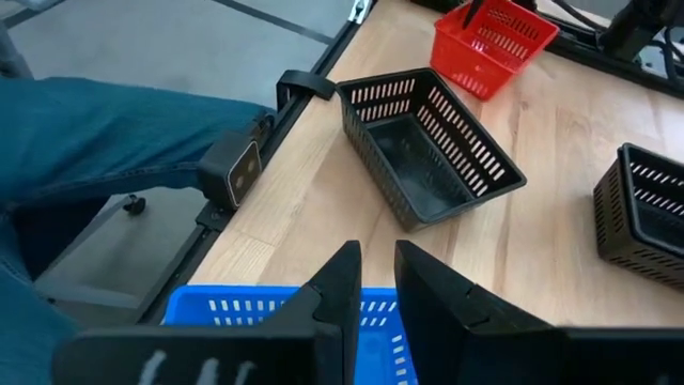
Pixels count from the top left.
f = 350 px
Say the depth of the surface at column 405, row 353. I need it in mm. Roughly is fine. Answer in a sentence.
It's about 231 mm away.

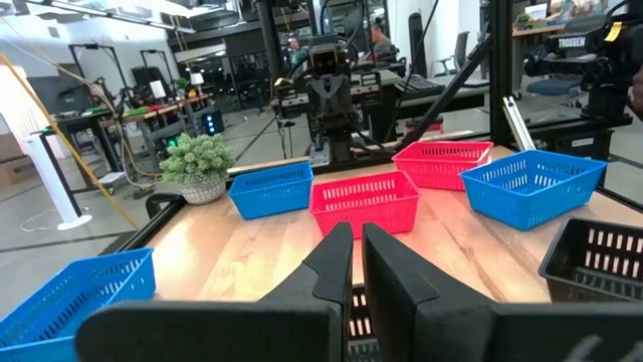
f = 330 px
Say the depth of the surface at column 234, row 79. I need it in mm. Roughly is fine. Answer in a sentence.
It's about 4403 mm away.

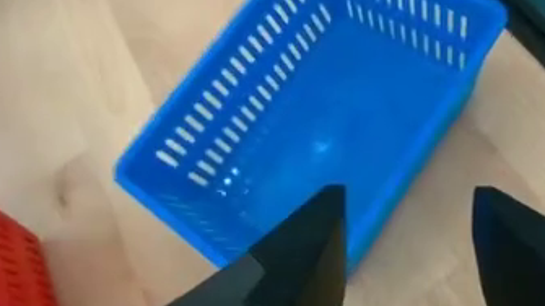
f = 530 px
Say the depth of the surface at column 321, row 28. I need it in mm. Roughly is fine. Answer in a sentence.
It's about 292 mm away.

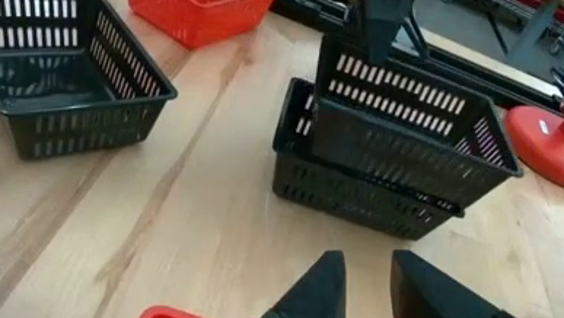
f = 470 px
Say the depth of the surface at column 226, row 229. I need it in mm. Roughly is fine. Answer in a sentence.
It's about 333 mm away.

